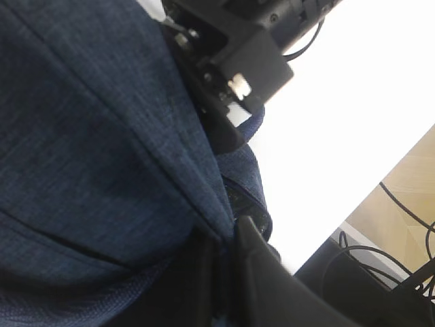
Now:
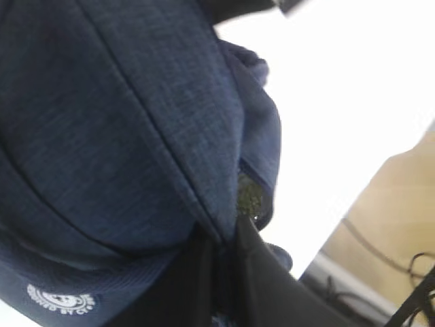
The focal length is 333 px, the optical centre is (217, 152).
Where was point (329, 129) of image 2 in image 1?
[392, 74]
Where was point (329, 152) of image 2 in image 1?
[388, 100]
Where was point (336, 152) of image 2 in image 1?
[395, 101]
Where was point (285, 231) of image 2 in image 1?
[330, 179]
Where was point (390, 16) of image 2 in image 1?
out of view
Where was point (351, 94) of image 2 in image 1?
[421, 37]
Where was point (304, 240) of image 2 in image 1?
[347, 191]
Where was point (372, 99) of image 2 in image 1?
out of view
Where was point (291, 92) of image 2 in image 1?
[360, 26]
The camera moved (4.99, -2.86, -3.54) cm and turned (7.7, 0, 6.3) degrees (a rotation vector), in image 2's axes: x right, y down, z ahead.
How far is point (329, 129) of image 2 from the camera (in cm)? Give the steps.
In image 1: (392, 74)
Lens distortion: small
Without the rotation = (392, 74) rotated by (-7.7, 0, -6.3) degrees = (381, 102)
Shift in x = 381 − 329 = 52 px
Pixels from centre = 381 − 217 = 164 px
Depth = (focal length × move right − pixels from centre × move ahead) ÷ shift = (333 × 4.99 − 164 × (-3.54)) ÷ 52 = (1661.67 − (-580.56)) ÷ 52 = 2242.23 ÷ 52 = 43.1 cm
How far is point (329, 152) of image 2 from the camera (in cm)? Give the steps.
In image 1: (388, 100)
Lens distortion: small
Without the rotation = (388, 100) rotated by (-7.7, 0, -6.3) degrees = (381, 127)
Shift in x = 381 − 329 = 52 px
Pixels from centre = 381 − 217 = 164 px
Depth = (focal length × move right − pixels from centre × move ahead) ÷ shift = (333 × 4.99 − 164 × (-3.54)) ÷ 52 = (1661.67 − (-580.56)) ÷ 52 = 2242.23 ÷ 52 = 43.1 cm
